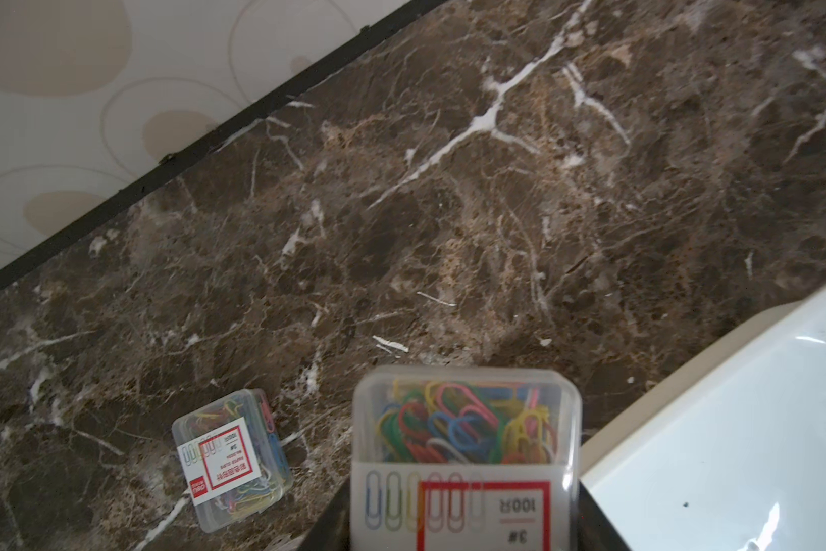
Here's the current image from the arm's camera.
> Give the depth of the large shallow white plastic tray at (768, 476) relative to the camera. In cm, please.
about 19.7 centimetres
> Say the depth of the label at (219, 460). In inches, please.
about 8.1 inches
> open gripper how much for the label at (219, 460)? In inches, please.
about 1.8 inches
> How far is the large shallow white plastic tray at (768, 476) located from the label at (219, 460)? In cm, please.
about 32.6 centimetres
